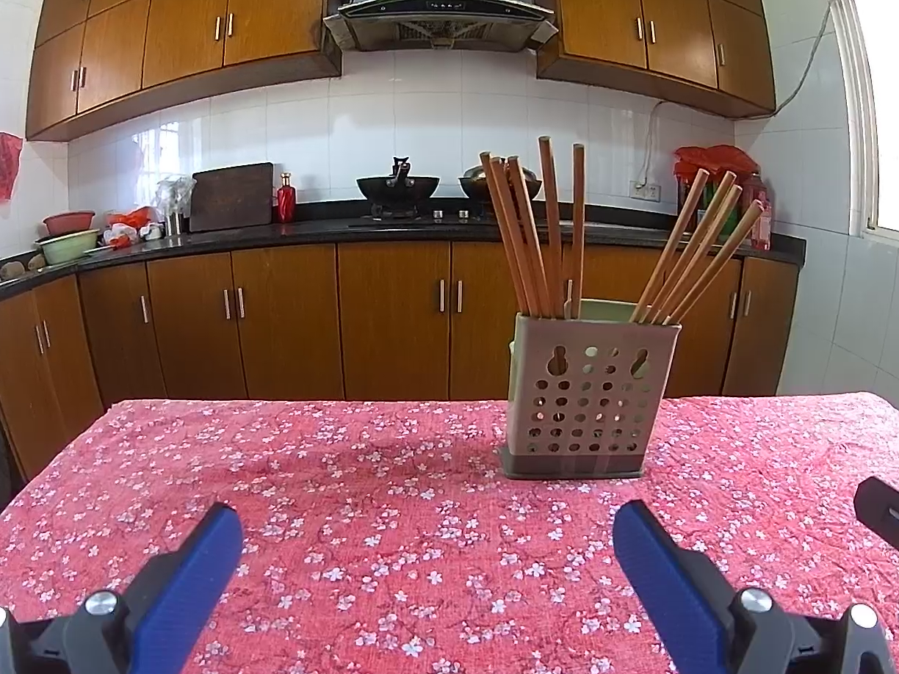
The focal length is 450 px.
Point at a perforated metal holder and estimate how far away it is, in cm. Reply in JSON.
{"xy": [588, 379], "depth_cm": 32.9}
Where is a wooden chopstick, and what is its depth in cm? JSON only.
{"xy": [739, 233], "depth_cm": 24.7}
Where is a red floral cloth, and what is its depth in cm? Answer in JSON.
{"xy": [425, 650], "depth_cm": 21.3}
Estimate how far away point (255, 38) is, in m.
1.249
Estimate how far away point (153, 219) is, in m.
1.777
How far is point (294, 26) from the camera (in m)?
1.239
